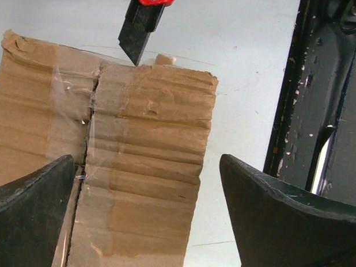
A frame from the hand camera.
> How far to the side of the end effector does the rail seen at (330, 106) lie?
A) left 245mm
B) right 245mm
B
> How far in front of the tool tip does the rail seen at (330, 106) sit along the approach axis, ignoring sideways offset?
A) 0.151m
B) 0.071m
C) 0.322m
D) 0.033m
A
